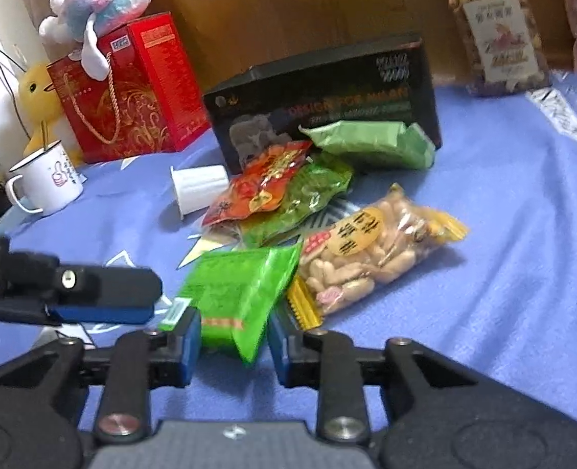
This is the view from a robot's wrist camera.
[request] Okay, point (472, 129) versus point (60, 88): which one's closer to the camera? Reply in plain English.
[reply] Depth-wise, of point (472, 129) and point (60, 88), the nearer is point (472, 129).
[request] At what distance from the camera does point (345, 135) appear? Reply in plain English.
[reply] Seen from the camera, point (345, 135) lies at a depth of 0.257 meters.
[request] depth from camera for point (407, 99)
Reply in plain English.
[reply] The z-distance from the camera to point (407, 99) is 0.267 meters.
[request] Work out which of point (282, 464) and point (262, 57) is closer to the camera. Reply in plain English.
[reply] Between point (282, 464) and point (262, 57), the lens is nearest to point (282, 464).
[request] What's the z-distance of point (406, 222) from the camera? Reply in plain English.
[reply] Point (406, 222) sits 0.185 meters from the camera.
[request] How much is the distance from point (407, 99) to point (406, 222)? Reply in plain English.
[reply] The distance of point (407, 99) from point (406, 222) is about 0.130 meters.
